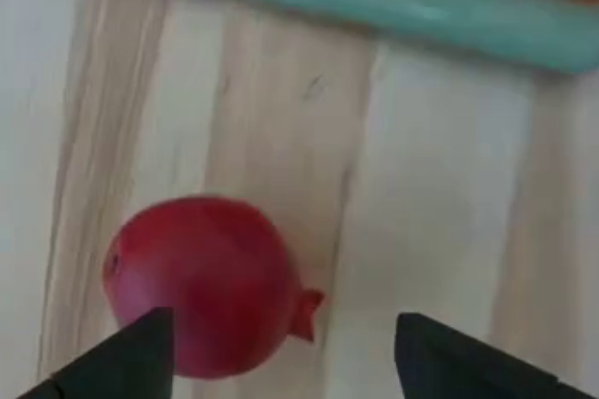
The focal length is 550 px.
Reaching the round red fruit at pixel [205, 287] means the fingers travel 1.7 cm left, 0.3 cm up and 1.6 cm forward.
The knife at pixel [436, 14] lies ahead of the gripper tips, along the gripper axis, by 5.9 cm.
Measured against the claw, the knife at pixel [436, 14] lies right.
